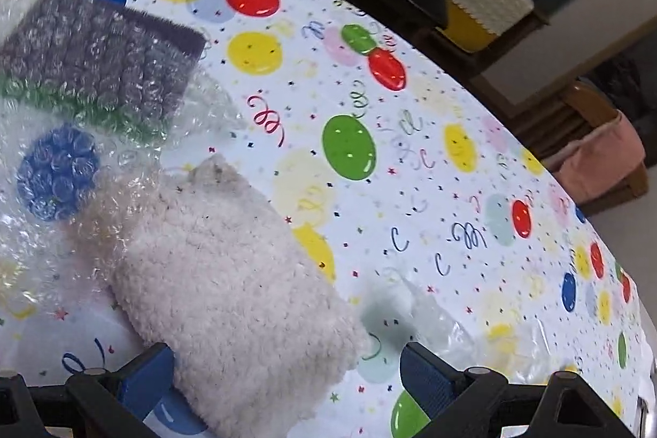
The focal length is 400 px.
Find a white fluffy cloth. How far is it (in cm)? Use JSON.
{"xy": [215, 278], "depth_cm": 17.1}
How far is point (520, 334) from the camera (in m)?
0.292
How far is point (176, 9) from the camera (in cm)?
23.5
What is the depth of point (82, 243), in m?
0.173
